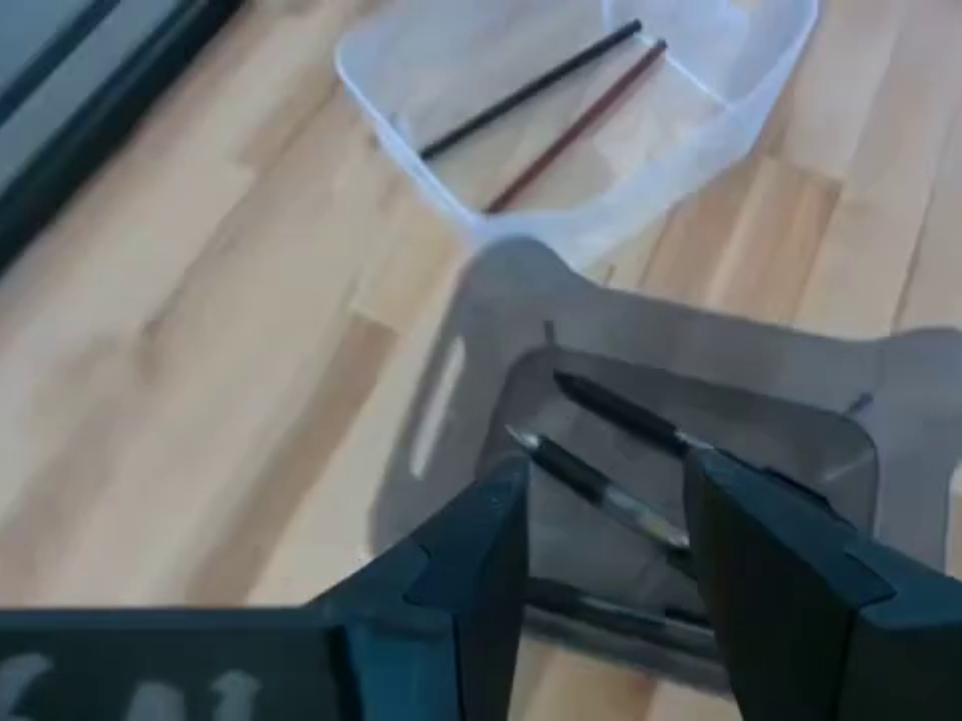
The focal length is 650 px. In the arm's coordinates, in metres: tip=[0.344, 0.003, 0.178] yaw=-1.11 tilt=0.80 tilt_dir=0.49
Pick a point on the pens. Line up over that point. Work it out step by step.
Pens: pixel (598, 487)
Going straight down, the gripper lands at: (581, 601)
Gap right in the picture ≈ 0.009 m
Gap up in the picture ≈ 0.049 m
Picture right, in the arm's axes = (cos(yaw), sin(yaw)) = (cos(-1.11), sin(-1.11)) = (0.445, -0.896)
Picture up, in the arm's axes = (-sin(yaw), cos(yaw)) = (0.896, 0.445)
Move = gap right × picture right + gap up × picture up = 0.009 × (0.445, -0.896) + 0.049 × (0.896, 0.445) = (0.048, 0.014) m
Goal = tip + move = (0.344, 0.003) + (0.048, 0.014) = (0.392, 0.017) m
Distance to move = √(0.048² + 0.014²) = 0.050 m
Lined up before the move (within 0.02 m)? 0.050 ≥ 0.02, so no
